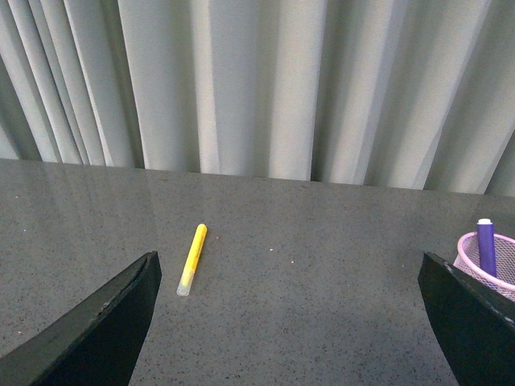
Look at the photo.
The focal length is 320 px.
How much reach is still needed along the approach axis to get level with the purple pen seen at (485, 227) in cm? No need to be exact. Just the number.
22
Would the hand remain short of the yellow marker seen at (183, 289) following a 10 centimetres forward move along its axis?
Yes.
gripper to the purple pen seen at (485, 227): go left or go right?
right
Give the two-axis move, ignoring depth, that centers the gripper on the yellow marker seen at (183, 289). Answer in cm. No need to be exact.
10 left / 24 down
